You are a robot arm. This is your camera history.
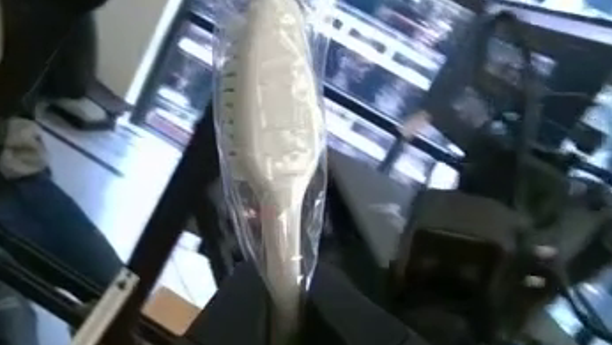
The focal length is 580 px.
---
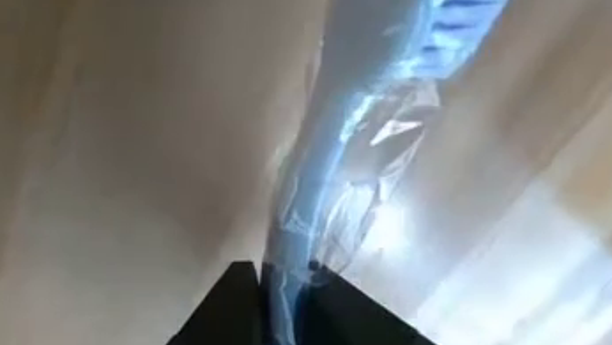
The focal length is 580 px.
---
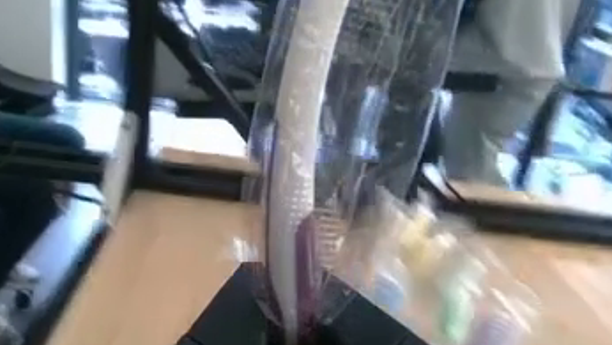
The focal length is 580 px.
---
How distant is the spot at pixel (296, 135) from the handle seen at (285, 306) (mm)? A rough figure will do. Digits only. 26
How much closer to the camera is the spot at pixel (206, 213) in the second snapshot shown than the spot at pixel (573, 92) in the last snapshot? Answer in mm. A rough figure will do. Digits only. 2331
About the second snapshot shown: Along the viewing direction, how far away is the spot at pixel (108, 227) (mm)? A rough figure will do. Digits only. 95
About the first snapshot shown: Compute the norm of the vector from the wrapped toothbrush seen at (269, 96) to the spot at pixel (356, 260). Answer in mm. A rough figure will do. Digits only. 997
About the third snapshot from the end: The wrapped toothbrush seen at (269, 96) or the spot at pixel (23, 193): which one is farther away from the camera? spot at pixel (23, 193)
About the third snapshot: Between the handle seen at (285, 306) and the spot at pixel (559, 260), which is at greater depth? spot at pixel (559, 260)
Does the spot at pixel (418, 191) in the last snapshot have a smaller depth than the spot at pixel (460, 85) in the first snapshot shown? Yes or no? Yes
